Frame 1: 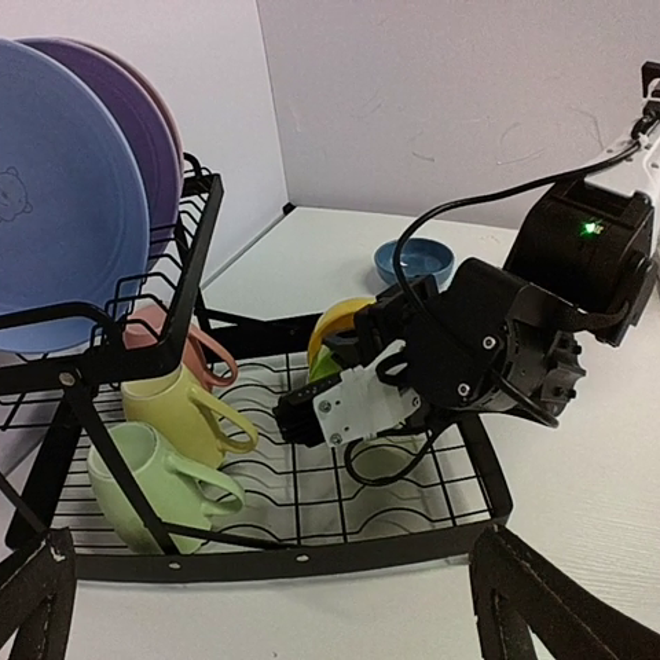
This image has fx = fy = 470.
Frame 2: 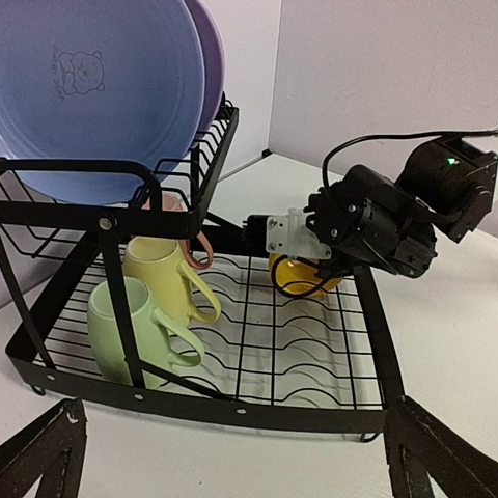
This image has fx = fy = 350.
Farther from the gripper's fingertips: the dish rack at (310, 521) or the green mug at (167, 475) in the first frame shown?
The dish rack.

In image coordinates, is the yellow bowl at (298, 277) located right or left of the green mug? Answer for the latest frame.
Right.

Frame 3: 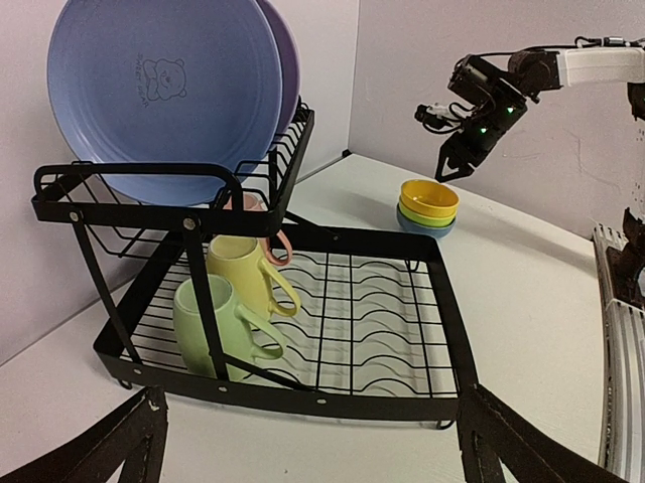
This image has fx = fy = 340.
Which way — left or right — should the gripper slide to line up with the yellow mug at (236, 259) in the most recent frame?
Left.

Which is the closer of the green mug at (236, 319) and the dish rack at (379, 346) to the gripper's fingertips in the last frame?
The green mug.

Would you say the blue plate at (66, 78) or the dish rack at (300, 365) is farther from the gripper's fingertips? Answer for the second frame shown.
The dish rack.

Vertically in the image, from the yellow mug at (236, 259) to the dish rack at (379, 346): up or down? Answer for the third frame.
Down.

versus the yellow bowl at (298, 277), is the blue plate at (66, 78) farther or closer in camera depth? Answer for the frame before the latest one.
Closer.

